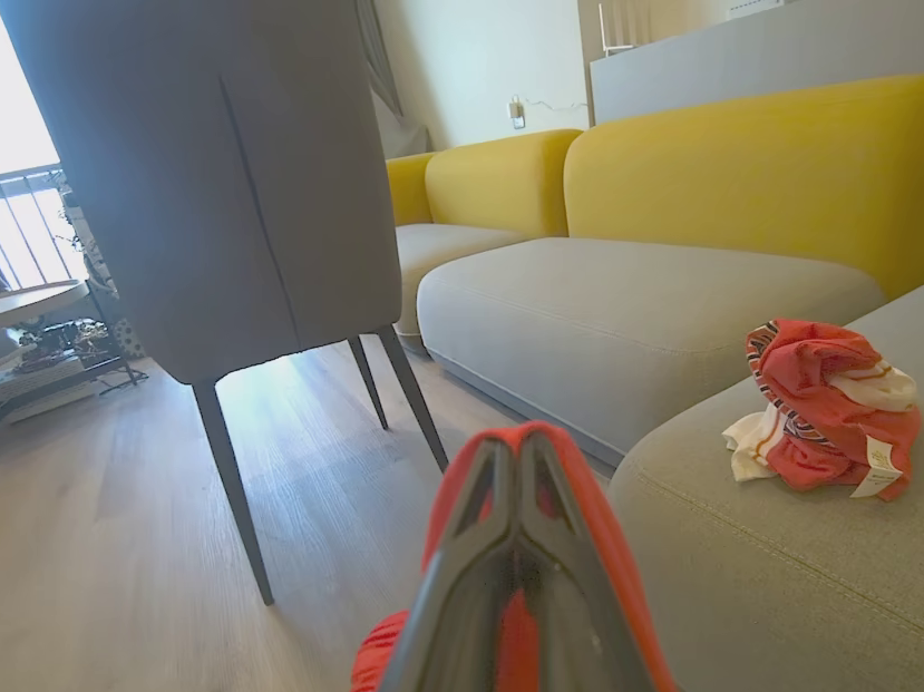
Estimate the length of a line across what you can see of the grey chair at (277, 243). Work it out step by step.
Physical size: about 38.4 cm
Endpoints: (125, 305), (391, 197)
Size in the image = sqrt((391 - 125)^2 + (305 - 197)^2) = 287 px
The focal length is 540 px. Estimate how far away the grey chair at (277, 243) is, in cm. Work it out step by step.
Distance from the camera = focal length * physical size / size in the image = 540 * 38.4 / 287 = 72.3 cm
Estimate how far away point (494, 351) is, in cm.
131.3
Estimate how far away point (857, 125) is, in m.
1.01
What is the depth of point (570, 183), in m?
1.82
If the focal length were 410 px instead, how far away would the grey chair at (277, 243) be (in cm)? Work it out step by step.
Distance from the camera = focal length * physical size / size in the image = 410 * 38.4 / 287 = 54.9 cm
